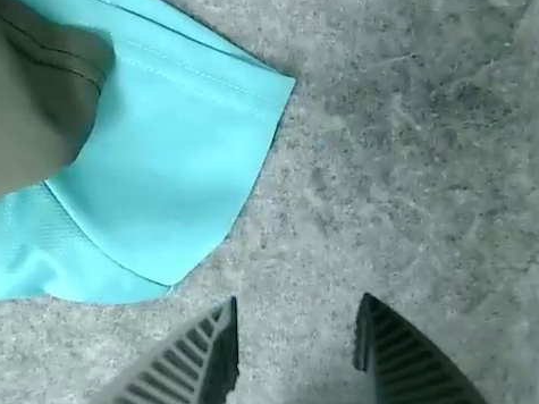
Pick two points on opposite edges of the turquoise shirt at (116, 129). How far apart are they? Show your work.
Real size ≈ 12.4 cm
Edge pixels: (58, 297), (161, 0)
Apparent size = √((161 - 58)² + (297 - 0)²) = 314 px
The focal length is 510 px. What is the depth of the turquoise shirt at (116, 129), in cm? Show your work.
Depth = focal length × real size / apparent size = 510 × 12.4 / 314 = 20.1 cm
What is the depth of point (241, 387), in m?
0.235
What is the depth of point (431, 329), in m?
0.234
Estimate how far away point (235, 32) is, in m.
0.201
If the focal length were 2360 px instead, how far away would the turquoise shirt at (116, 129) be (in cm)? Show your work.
Depth = focal length × real size / apparent size = 2360 × 12.4 / 314 = 93.2 cm
